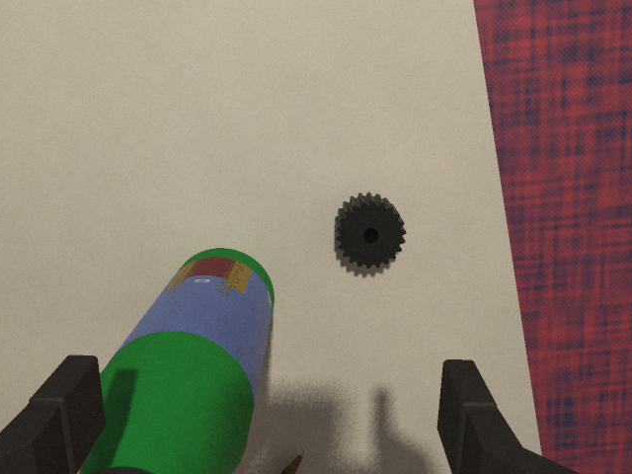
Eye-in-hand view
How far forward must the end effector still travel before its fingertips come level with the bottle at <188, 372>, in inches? Still 1.3 in.
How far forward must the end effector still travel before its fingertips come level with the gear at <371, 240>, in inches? Still 5.2 in.
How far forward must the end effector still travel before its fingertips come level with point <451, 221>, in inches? Still 5.9 in.
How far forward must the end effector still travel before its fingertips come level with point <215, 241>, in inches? Still 5.9 in.
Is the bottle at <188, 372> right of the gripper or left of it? Easy: left.
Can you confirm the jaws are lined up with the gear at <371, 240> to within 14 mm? nope
